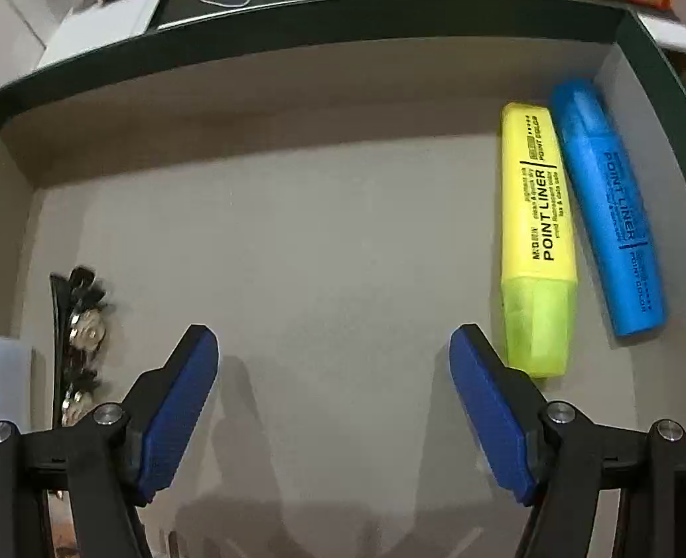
(1) camera to the blue highlighter located at (609,206) distance pls
Solution: 12.2cm
(2) camera to the dark hair clip located at (78,332) distance pls
Solution: 12.4cm
(3) camera to the yellow highlighter located at (536,239) distance pls
Solution: 12.1cm
(4) camera to the point at (635,367) distance pls
Solution: 11.9cm
(5) camera to the point at (81,413) distance pls
Solution: 12.0cm
(6) camera to the point at (521,97) distance pls
Solution: 13.9cm
